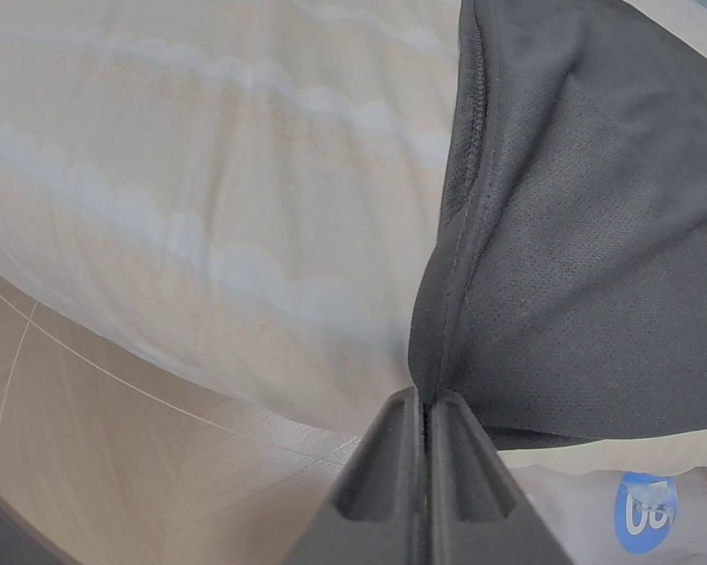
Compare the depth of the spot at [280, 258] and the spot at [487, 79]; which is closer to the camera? The closer one is the spot at [280, 258].
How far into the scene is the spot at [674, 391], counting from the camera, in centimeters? 9.4 centimetres from the camera.
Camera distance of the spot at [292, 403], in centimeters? Maybe 12.4 centimetres.
